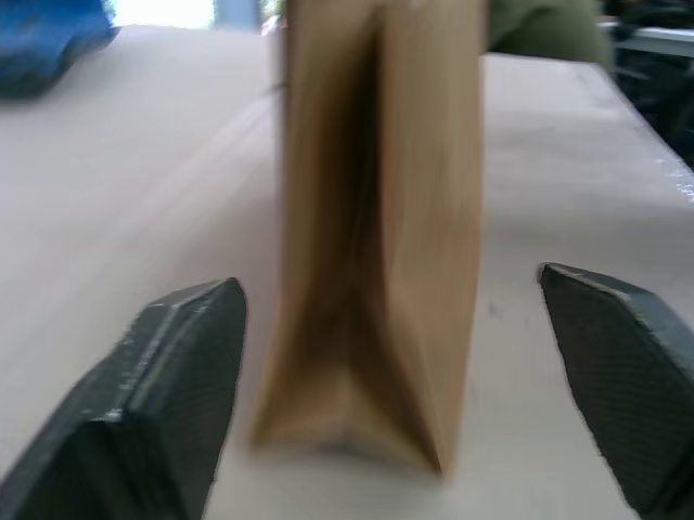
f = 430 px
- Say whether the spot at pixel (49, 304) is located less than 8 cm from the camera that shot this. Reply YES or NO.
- NO
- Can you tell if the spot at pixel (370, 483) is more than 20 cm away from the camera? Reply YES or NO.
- NO
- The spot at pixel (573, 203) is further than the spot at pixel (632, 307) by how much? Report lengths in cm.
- 22.2 cm
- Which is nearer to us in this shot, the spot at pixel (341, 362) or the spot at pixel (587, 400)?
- The spot at pixel (587, 400)
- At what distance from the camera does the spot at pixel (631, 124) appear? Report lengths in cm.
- 43.3 cm
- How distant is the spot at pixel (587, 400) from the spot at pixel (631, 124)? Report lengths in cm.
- 45.8 cm
